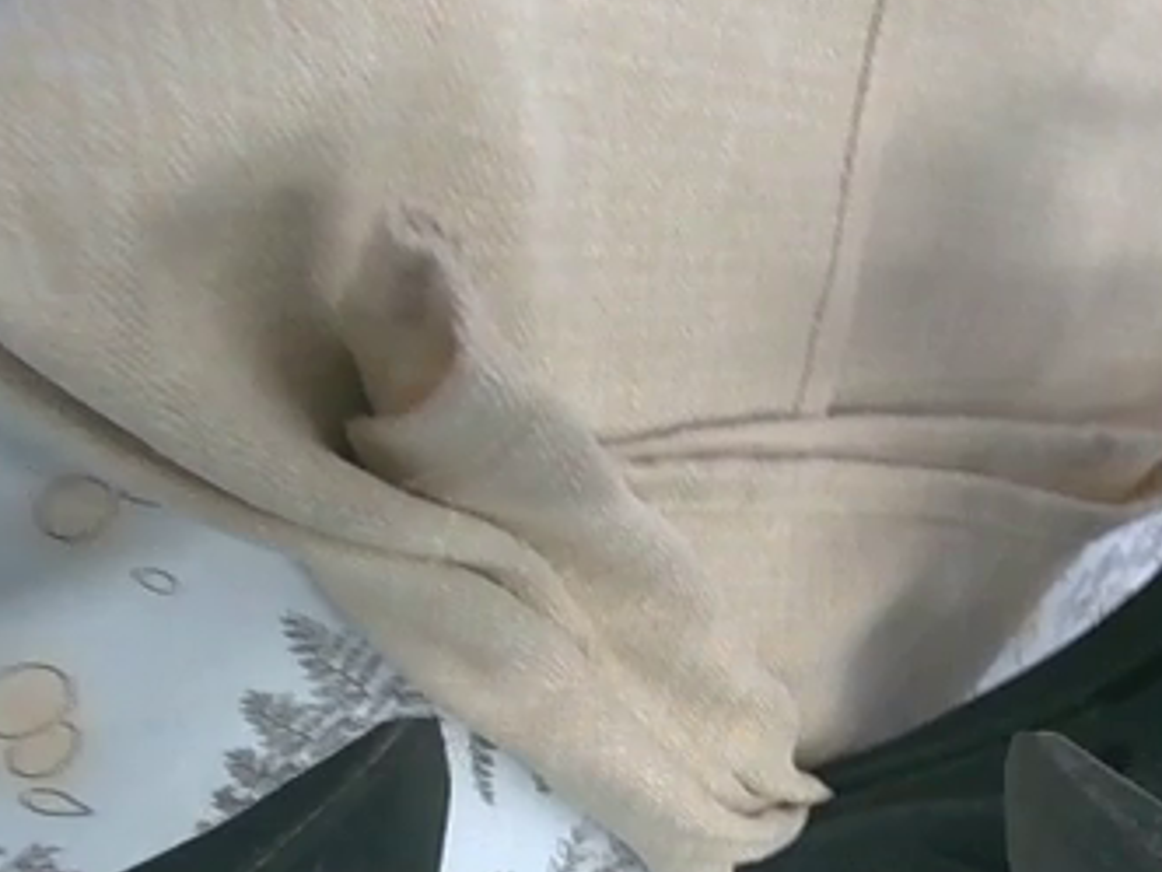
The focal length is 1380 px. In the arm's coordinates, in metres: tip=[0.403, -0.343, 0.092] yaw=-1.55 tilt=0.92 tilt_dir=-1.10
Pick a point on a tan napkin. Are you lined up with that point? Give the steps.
Tan napkin: pixel (624, 197)
Going straight down, the gripper lands at: (432, 610)
Offset right in the picture ≈ 0.053 m
Offset up in the picture ≈ 0.040 m
Picture right, in the arm's axes = (cos(yaw), sin(yaw)) = (cos(-1.55), sin(-1.55)) = (0.021, -1.000)
Picture up, in the arm's axes = (-sin(yaw), cos(yaw)) = (1.000, 0.021)
Move = offset right × picture right + offset up × picture up = 0.053 × (0.021, -1.000) + 0.040 × (1.000, 0.021) = (0.041, -0.052) m
Goal = tip + move = (0.403, -0.343) + (0.041, -0.052) = (0.444, -0.395) m
Distance to move = √(0.041² + (-0.052)²) = 0.066 m
Lined up (within 0.02 m)? 0.066 ≥ 0.02, so no
